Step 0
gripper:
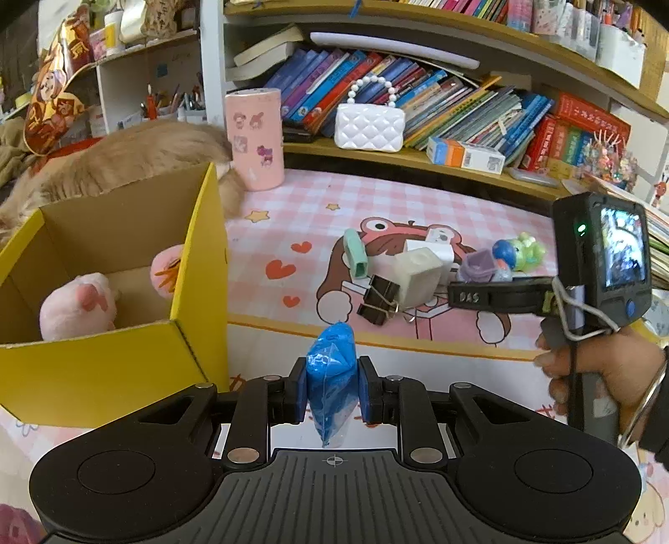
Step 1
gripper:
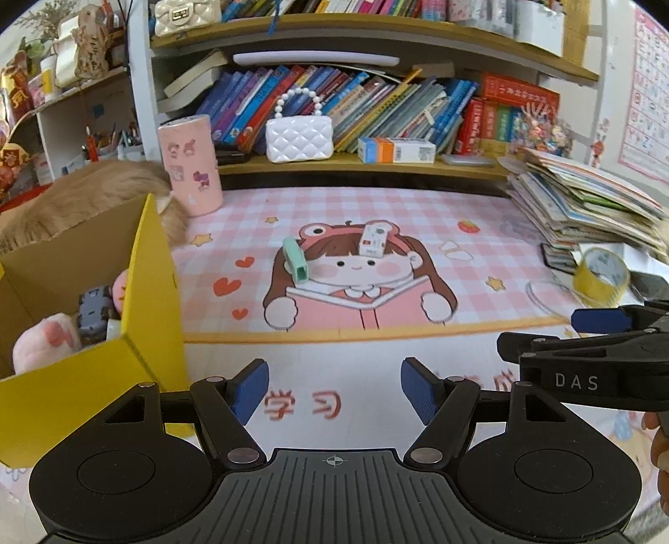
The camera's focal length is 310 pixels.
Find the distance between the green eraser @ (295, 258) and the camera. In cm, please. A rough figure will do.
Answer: Around 34 cm.
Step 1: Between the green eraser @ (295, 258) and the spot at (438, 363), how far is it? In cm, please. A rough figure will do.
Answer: Around 19 cm.
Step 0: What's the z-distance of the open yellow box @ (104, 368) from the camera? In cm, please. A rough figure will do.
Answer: Around 13 cm.
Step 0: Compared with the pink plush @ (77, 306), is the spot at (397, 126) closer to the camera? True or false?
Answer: False.
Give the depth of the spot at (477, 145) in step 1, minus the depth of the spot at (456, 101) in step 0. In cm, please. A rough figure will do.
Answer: 12 cm.
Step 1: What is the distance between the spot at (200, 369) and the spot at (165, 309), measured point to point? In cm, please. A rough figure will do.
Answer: Around 6 cm.
